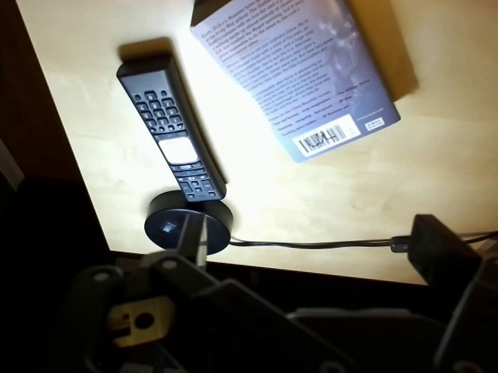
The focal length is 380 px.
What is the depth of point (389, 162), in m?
0.41
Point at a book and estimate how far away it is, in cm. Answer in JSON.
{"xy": [298, 78], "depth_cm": 29.8}
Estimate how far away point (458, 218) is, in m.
0.47
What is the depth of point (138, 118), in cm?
39.7
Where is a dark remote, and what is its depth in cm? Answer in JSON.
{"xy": [175, 130], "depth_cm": 36.7}
